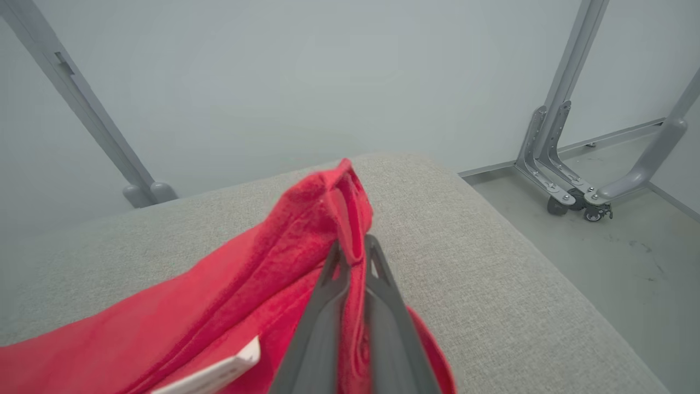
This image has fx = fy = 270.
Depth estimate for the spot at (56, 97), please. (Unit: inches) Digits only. 18.2
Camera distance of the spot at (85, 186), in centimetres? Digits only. 57.9
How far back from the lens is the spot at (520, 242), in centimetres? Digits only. 23.9
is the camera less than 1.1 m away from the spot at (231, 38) Yes.
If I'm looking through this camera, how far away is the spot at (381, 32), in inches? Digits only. 20.4
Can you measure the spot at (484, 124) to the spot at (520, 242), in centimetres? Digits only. 59.3
